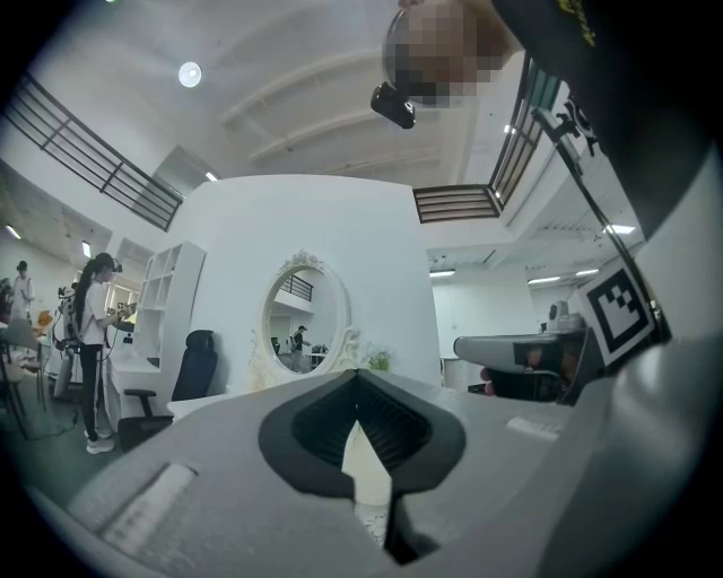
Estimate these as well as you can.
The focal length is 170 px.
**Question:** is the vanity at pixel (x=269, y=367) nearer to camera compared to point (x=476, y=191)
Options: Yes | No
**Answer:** Yes

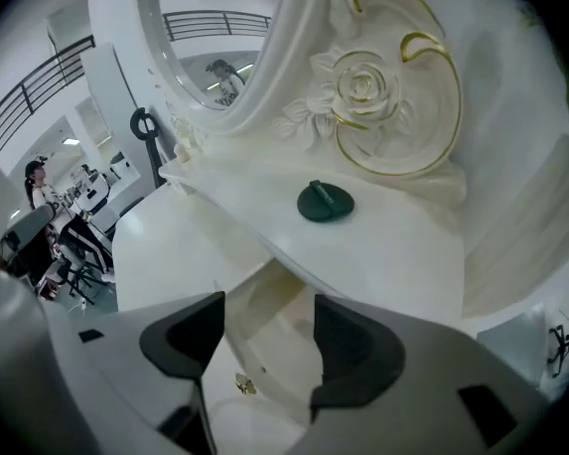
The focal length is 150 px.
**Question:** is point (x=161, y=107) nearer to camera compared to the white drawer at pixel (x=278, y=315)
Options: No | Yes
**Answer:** No

